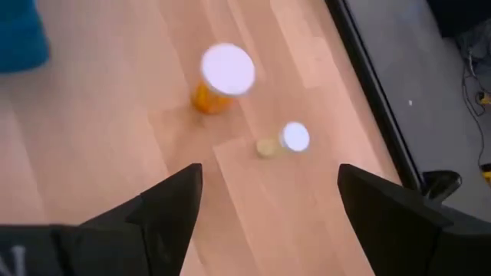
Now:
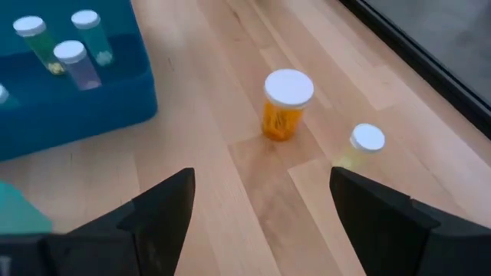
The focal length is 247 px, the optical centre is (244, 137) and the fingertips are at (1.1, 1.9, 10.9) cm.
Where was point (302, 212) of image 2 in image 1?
[223, 193]
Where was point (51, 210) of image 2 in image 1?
out of view
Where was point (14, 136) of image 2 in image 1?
out of view
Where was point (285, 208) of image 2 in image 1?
[207, 188]
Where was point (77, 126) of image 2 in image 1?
out of view
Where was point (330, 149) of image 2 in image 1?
[257, 127]
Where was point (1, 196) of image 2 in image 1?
out of view
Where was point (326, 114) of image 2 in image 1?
[260, 88]
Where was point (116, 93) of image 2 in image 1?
out of view
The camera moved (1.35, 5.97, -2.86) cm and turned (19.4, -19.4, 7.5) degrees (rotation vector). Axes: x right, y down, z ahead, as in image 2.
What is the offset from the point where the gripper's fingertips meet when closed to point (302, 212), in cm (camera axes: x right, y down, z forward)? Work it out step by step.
In image 1: (223, 193)
Lens distortion: small
Corrected for the turn = (223, 193) rotated by (-19.4, 19.4, -7.5) degrees = (328, 294)
Shift in y = 294 - 212 = 82 px
Pixels from centre = 294 - 137 = 157 px
Depth = (focal length * move down - pixels from centre * move ahead) / shift = (247 * 5.97 - 157 * (-2.86)) / 82 = (1474.59 - (-449.02)) / 82 = 1923.61 / 82 = 23.5 cm
Right of the camera = (x - centre x) * depth / focal length = (302 - 244) * 23.5 / 247 = 5.5 cm
Down from the camera = (y - centre y) * depth / focal length = (212 - 137) * 23.5 / 247 = 7.1 cm
From the fingertips = (right, down, depth) - fingertips = (5.5, 7.1, 23.5) - (1.1, 1.9, 10.9) = (4.4, 5.2, 12.6) cm
Between the fingers? no
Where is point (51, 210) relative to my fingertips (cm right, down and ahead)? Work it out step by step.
In image 1: out of view, so can't triangulate
Depth by eye ~ 22.8 cm
Right of the camera ~ -18.1 cm
Down from the camera ~ 6.8 cm
From the fingertips = (right, down, depth) - fingertips = (-18.1, 6.8, 22.8) - (1.1, 1.9, 10.9) = (-19.2, 4.9, 11.9) cm
Between the fingers? no
